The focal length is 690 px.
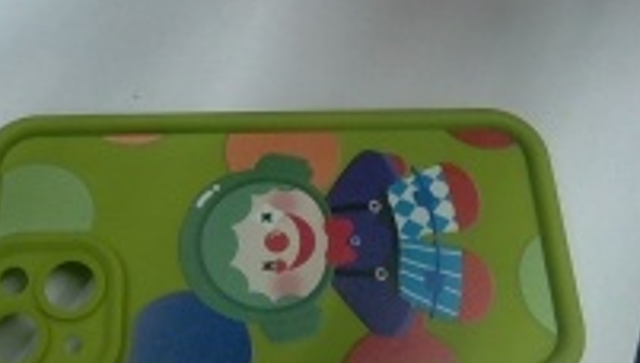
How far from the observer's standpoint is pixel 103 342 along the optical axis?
15.8cm

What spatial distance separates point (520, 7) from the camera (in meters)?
0.23

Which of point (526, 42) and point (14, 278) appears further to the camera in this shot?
point (526, 42)

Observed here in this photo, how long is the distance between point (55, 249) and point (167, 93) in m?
0.06

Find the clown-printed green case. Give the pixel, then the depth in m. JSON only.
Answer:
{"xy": [272, 259], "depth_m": 0.172}

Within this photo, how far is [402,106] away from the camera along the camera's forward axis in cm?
20.7

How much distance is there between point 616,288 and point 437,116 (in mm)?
65

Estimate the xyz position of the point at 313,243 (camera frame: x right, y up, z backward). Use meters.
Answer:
(-0.002, -0.016, -0.175)

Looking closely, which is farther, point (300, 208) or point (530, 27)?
point (530, 27)

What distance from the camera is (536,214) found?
18.5 cm

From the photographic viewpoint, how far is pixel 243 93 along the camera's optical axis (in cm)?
20.3

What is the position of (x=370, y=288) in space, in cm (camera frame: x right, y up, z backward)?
(1.2, -2.6, -17.2)

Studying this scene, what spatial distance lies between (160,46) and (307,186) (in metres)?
0.07

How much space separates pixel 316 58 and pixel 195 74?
0.120 feet

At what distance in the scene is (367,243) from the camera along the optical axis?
17.6 centimetres

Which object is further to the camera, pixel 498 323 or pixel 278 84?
pixel 278 84

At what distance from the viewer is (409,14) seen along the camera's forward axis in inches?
8.70

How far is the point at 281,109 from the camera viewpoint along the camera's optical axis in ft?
0.66
